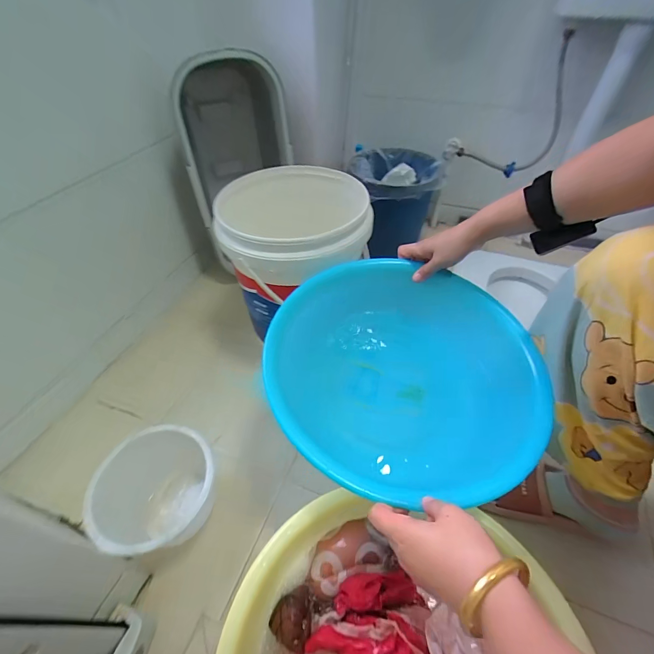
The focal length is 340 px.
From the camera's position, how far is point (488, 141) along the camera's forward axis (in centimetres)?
108.9

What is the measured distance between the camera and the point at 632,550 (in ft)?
1.736

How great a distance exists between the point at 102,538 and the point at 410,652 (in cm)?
41.0

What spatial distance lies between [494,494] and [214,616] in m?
0.456

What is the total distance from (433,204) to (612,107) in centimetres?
50.4

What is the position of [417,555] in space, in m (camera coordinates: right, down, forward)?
(0.075, 0.191, 0.282)

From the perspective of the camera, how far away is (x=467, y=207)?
122.5 cm

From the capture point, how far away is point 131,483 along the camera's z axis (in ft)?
1.853

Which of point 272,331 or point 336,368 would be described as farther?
point 336,368

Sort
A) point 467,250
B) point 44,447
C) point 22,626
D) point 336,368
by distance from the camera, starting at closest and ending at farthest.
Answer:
point 22,626
point 467,250
point 336,368
point 44,447

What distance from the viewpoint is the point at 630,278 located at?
31.4 centimetres

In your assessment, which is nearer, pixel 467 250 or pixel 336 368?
pixel 467 250

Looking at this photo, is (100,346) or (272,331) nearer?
(272,331)

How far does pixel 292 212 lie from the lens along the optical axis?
0.866 meters

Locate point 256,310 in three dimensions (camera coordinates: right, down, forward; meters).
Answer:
(-0.148, -0.035, 0.712)

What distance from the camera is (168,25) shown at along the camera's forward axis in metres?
0.890

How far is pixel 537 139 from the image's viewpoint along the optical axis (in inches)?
44.43

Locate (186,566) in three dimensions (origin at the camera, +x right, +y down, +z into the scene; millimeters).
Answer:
(-226, 385, 543)

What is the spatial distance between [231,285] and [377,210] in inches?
18.96

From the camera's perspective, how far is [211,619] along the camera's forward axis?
505 millimetres

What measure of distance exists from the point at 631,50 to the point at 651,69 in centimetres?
9.6

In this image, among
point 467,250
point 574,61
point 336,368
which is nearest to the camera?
point 467,250

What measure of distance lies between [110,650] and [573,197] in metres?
0.808
